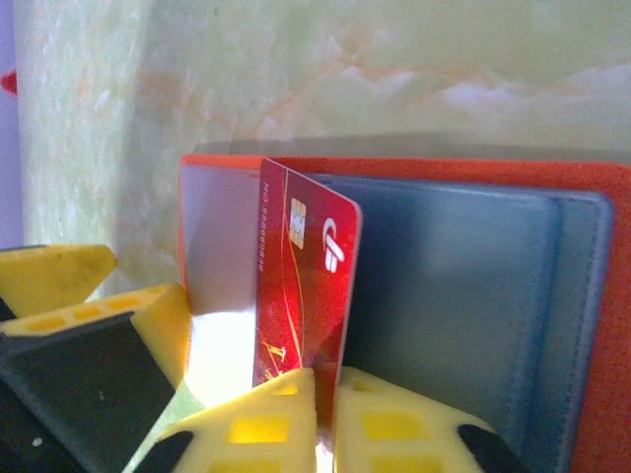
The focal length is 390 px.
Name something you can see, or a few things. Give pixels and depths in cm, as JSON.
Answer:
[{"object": "shiny red card", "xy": [301, 285], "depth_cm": 9.2}]

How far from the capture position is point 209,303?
0.510 feet

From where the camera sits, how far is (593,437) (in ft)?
0.213

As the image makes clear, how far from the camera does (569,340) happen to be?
6.4 cm

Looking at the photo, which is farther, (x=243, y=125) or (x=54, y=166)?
(x=54, y=166)

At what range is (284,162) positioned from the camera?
4.69 inches

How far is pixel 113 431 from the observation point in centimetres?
12.4

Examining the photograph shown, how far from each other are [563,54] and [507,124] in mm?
14

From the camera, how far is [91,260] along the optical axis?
22.3 centimetres

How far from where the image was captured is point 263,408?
0.072 m

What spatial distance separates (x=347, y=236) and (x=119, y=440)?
11.2 cm

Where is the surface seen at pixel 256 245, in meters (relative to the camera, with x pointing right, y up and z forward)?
(-0.020, -0.003, 0.122)

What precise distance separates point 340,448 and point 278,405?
0.017m

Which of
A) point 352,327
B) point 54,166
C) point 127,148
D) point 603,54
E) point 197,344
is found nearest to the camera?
point 603,54

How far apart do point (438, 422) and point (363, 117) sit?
0.071 meters

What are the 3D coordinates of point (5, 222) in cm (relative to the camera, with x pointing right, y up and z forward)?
(-42.9, 2.0, 52.1)

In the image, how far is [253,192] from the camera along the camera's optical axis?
0.128 m

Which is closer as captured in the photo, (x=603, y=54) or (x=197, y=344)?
(x=603, y=54)
